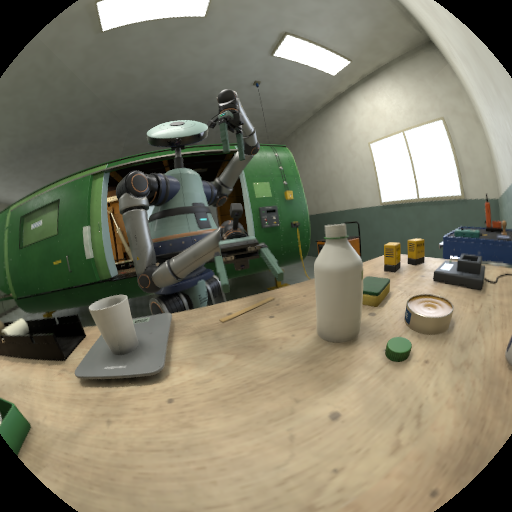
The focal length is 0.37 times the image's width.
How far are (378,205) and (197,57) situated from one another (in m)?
4.16

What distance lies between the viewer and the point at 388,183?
2.65 meters

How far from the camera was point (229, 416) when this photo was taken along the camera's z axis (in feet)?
0.46

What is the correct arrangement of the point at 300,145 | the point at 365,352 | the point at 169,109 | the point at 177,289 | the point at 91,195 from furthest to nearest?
the point at 300,145, the point at 169,109, the point at 91,195, the point at 177,289, the point at 365,352

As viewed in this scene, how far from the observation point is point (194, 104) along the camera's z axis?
2955 millimetres

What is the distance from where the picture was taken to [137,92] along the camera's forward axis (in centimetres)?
199.3

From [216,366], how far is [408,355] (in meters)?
0.26

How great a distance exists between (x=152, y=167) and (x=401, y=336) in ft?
11.48

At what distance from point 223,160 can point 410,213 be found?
10.944 feet

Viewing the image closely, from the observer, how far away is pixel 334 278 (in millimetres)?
222

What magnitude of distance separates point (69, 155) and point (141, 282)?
19.201 feet

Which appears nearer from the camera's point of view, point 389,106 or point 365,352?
point 365,352

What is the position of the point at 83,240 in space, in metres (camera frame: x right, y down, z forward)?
(-2.118, -0.190, 1.613)

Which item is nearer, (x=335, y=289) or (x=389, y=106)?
(x=335, y=289)

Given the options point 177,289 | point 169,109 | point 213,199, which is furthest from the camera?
point 169,109

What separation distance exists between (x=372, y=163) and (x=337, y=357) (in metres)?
3.94

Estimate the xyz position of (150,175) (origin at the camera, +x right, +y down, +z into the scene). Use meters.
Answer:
(-0.347, -0.265, 0.512)

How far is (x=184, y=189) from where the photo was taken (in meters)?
0.62

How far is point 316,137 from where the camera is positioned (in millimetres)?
4103

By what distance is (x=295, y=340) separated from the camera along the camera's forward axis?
10.58 inches

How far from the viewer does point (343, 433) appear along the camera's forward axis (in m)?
0.10

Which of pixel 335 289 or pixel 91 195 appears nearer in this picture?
pixel 335 289

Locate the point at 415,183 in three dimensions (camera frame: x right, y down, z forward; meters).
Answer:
(2.614, -1.188, 2.131)
